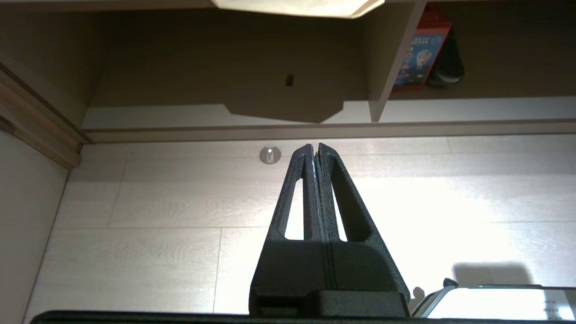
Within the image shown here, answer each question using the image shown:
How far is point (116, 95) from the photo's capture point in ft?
2.71

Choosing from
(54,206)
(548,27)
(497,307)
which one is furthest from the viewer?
(548,27)

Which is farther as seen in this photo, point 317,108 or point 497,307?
point 317,108

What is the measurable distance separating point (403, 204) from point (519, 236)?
275mm

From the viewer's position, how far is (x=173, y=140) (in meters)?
0.82

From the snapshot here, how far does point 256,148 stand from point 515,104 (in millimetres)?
699

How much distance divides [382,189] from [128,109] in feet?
2.35

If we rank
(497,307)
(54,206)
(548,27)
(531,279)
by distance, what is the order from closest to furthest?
(497,307)
(531,279)
(54,206)
(548,27)

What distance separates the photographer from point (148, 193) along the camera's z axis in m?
0.77

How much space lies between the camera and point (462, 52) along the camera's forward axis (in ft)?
2.81

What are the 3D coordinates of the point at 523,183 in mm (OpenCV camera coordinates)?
(607, 48, 755)

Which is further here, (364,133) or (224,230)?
(364,133)

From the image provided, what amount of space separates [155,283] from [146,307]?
0.167 feet

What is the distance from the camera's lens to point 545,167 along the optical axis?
2.534ft

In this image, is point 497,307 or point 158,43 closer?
point 497,307

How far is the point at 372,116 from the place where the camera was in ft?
2.48

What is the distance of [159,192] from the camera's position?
77.3 cm

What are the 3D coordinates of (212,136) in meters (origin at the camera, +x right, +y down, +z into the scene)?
(-0.212, -0.081, 0.816)

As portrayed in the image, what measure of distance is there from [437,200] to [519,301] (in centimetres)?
35.6

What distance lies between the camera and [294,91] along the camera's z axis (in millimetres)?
816

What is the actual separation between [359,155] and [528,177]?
17.27 inches

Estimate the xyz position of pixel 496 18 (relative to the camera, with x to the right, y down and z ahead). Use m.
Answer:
(0.651, -0.459, 0.915)

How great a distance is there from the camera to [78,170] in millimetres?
809
